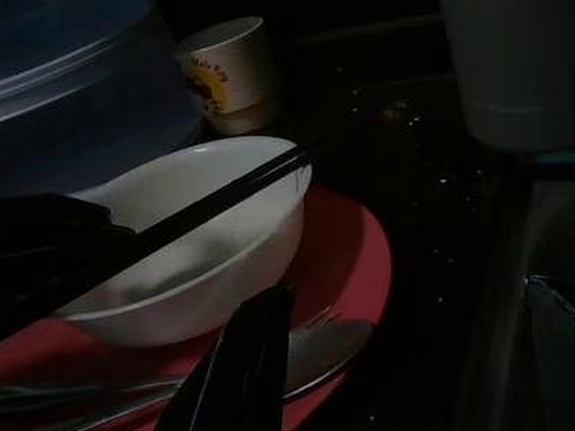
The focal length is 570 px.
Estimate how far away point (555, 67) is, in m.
0.31
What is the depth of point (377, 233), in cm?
28.9
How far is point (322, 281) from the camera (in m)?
0.28
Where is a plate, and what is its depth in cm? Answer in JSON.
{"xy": [340, 267], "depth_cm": 28.3}
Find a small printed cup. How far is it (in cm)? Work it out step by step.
Location: (227, 60)
Edges: (190, 90), (276, 65)
Span in pixels = sqrt((276 - 190)^2 + (90 - 65)^2) = 90 px
Real span ≈ 7.5 cm
Depth = focal length * real span / span in pixels = 570 * 7.5 / 90 = 47.5 cm
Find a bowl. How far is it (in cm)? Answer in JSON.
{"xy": [179, 294], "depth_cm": 23.1}
